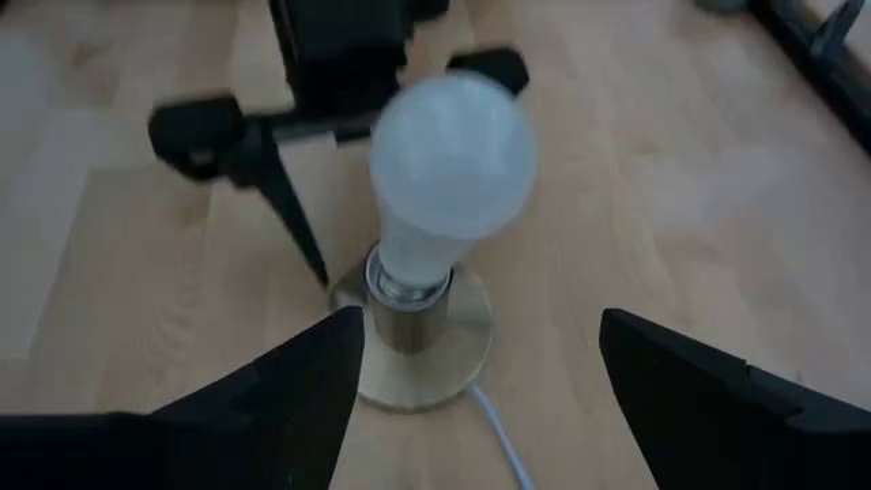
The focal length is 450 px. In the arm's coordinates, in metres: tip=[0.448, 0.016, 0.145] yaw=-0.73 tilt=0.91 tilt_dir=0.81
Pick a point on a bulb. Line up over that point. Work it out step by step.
Bulb: pixel (449, 143)
Spot straight below the gripper: (446, 429)
Offset right in the image ≈ -0.007 m
Offset up in the image ≈ 0.056 m
Image right, in the arm's axes = (cos(yaw), sin(yaw)) = (cos(-0.73), sin(-0.73)) = (0.745, -0.667)
Image up, in the arm's axes = (-sin(yaw), cos(yaw)) = (0.667, 0.745)
Move = offset right * image right + offset up * image up = -0.007 * (0.745, -0.667) + 0.056 * (0.667, 0.745) = (0.032, 0.046) m
Target = tip + move = (0.448, 0.016) + (0.032, 0.046) = (0.480, 0.062) m
Length of the move = sqrt(0.032^2 + 0.046^2) = 0.056 m
Already lined up (within 0.02 m)? 0.056 >= 0.02, so no
